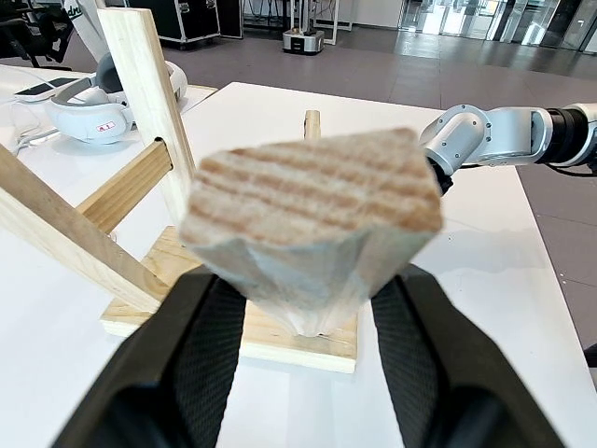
Distance, the point at 227,154 to the leg at pixel 313,210? Reply in plain English. Answer: The straight-line distance between the point at 227,154 and the leg at pixel 313,210 is 2.5 centimetres.
Distance, the point at 371,398 to the point at 215,99? Reply in plain English. Answer: The straight-line distance between the point at 371,398 and the point at 215,99 is 72.6 centimetres.
Distance, the point at 125,197 to the point at 49,323? Reply in plain English. Answer: The straight-line distance between the point at 125,197 and the point at 49,323 is 18.3 centimetres.
Distance, the point at 492,318 to the point at 229,352? Reply in plain English. Answer: The straight-line distance between the point at 492,318 and the point at 229,352 is 32.1 centimetres.
Work out how far the point at 371,398 is from the camera's viewpoint. Reply in plain English. Answer: Along the camera's viewing axis, the point at 371,398 is 24.3 centimetres out.
Determine whether the leg at pixel 313,210 is located at a distance greater than 9.6 centimetres from the camera. Answer: No
